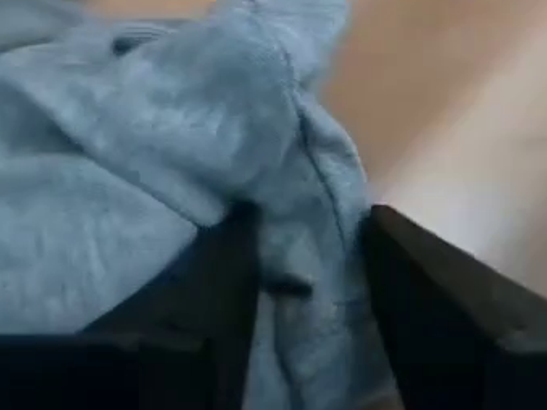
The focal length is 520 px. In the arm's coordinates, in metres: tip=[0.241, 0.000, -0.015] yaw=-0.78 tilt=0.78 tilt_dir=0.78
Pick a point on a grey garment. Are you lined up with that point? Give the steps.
Grey garment: pixel (307, 196)
Spot straight below the gripper: (319, 233)
Error right in the picture ~ -0.003 m
Error up in the picture ~ 0.004 m
Picture right, in the arm's axes = (cos(yaw), sin(yaw)) = (cos(-0.78), sin(-0.78)) = (0.711, -0.703)
Picture up, in the arm's axes = (-sin(yaw), cos(yaw)) = (0.703, 0.711)
Move = error right * picture right + error up * picture up = -0.003 * (0.711, -0.703) + 0.004 * (0.703, 0.711) = (0.001, 0.005) m
Target = tip + move = (0.241, 0.000) + (0.001, 0.005) = (0.242, 0.005) m
Distance to move = sqrt(0.001**2 + 0.005**2) = 0.005 m
Lined up (within 0.02 m)? 0.005 < 0.02, so yes
